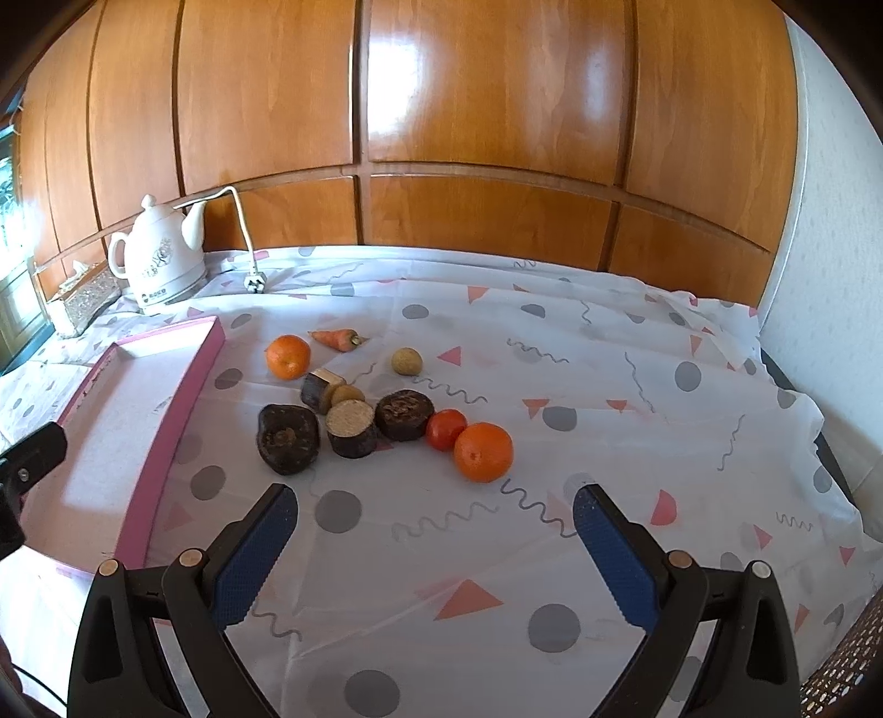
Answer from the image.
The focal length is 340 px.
To crop the big orange near (483, 449) out of the photo while keeping the carrot, which edge should you trim from: bottom or top? bottom
Suppose I flip the picture like a mirror. Where does the big orange near (483, 449) land relative to the carrot: right or left? left
To guide a person at the camera from the big orange near (483, 449) to the carrot, do I say go left or right? left
If the camera moved only as far as the big orange near (483, 449) is away, would it still fall short of the carrot? yes
